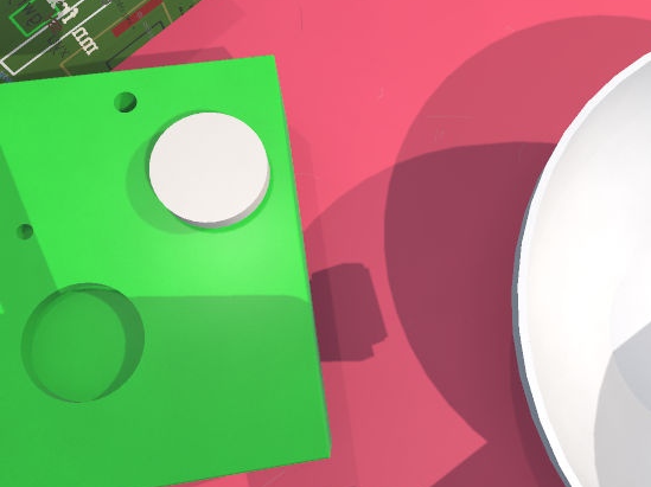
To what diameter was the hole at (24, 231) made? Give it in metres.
0.005 metres.
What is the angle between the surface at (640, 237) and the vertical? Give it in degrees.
58 degrees.
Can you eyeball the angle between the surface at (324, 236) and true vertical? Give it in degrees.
90 degrees.
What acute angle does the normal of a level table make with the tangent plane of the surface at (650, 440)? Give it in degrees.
58 degrees.
